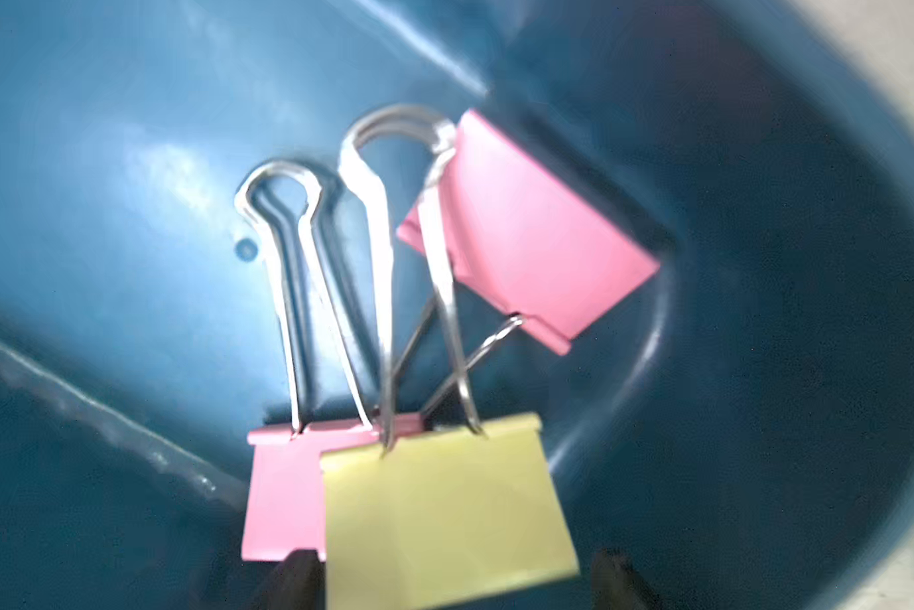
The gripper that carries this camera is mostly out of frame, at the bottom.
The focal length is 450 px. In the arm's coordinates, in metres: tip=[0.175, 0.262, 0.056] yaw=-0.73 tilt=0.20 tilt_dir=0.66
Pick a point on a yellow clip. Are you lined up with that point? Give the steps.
Yellow clip: pixel (408, 530)
Going straight down, the gripper lands at: (459, 582)
Gap right in the image ≈ -0.011 m
Gap up in the image ≈ 0.008 m
Image right, in the arm's axes = (cos(yaw), sin(yaw)) = (cos(-0.73), sin(-0.73)) = (0.745, -0.667)
Image up, in the arm's axes = (-sin(yaw), cos(yaw)) = (0.667, 0.745)
Move = gap right × image right + gap up × image up = -0.011 × (0.745, -0.667) + 0.008 × (0.667, 0.745) = (-0.003, 0.013) m
Goal = tip + move = (0.175, 0.262) + (-0.003, 0.013) = (0.172, 0.275) m
Distance to move = √((-0.003)² + 0.013²) = 0.013 m
Lined up (within 0.02 m)? 0.013 < 0.02, so yes
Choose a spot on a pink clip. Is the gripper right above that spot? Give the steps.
Pink clip: pixel (540, 253)
Going straight down, the gripper lands at: (459, 582)
Gap right in the image ≈ 0.022 m
Gap up in the image ≈ 0.061 m
Image right, in the arm's axes = (cos(yaw), sin(yaw)) = (cos(-0.73), sin(-0.73)) = (0.745, -0.667)
Image up, in the arm's axes = (-sin(yaw), cos(yaw)) = (0.667, 0.745)
Move = gap right × image right + gap up × image up = 0.022 × (0.745, -0.667) + 0.061 × (0.667, 0.745) = (0.057, 0.031) m
Goal = tip + move = (0.175, 0.262) + (0.057, 0.031) = (0.232, 0.293) m
Distance to move = √(0.057² + 0.031²) = 0.065 m
Lined up (within 0.02 m)? 0.065 ≥ 0.02, so no
